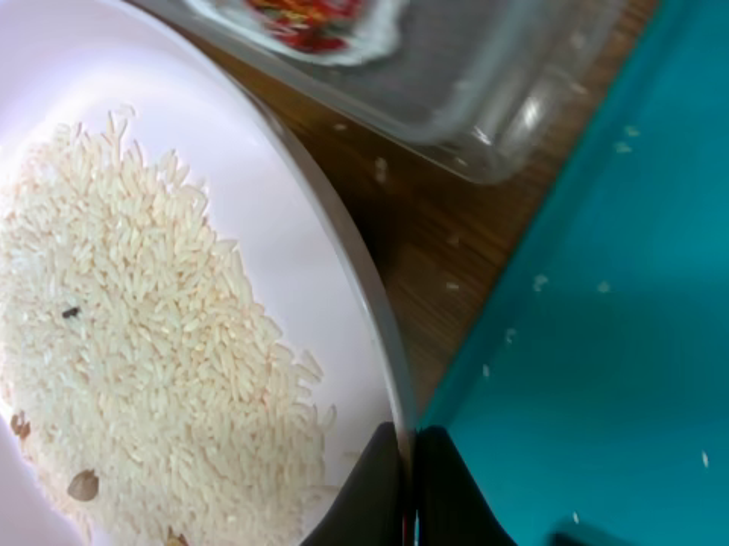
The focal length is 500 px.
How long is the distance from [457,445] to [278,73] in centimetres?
25.4

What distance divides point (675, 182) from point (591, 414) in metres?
0.125

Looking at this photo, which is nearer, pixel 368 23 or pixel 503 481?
pixel 368 23

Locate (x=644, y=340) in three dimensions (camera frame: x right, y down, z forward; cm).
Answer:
(14.1, 3.4, 23.5)

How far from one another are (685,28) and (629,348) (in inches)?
6.14

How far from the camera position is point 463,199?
0.273 meters

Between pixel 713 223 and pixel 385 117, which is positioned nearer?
pixel 713 223

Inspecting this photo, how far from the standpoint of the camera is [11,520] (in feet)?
0.580

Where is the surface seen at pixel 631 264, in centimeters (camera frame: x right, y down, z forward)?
(13.4, -0.4, 23.6)

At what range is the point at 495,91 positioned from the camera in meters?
0.259

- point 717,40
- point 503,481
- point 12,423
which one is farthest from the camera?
point 503,481

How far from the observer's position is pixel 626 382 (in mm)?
240

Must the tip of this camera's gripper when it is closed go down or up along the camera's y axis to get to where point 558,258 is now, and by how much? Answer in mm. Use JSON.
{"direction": "up", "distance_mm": 42}

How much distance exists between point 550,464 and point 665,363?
0.083 m

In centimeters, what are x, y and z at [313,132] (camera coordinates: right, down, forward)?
(-3.1, -8.8, 31.2)

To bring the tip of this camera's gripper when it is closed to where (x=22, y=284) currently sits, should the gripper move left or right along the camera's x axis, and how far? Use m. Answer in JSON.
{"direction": "left", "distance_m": 0.118}

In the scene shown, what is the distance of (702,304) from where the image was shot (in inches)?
8.77

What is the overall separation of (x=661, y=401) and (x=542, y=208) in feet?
0.376

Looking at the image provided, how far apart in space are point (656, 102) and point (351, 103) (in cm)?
16.6

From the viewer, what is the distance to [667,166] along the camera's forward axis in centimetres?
22.5

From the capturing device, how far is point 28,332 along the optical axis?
17.0 centimetres

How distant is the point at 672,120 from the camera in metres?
0.222

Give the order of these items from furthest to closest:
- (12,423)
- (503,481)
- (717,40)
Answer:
(503,481)
(717,40)
(12,423)

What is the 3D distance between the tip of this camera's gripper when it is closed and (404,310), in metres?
0.201

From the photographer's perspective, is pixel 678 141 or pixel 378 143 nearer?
pixel 678 141

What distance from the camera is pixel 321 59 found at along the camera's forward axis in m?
0.258

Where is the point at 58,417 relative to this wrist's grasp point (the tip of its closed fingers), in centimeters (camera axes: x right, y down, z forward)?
(-10.8, 1.4, 7.6)
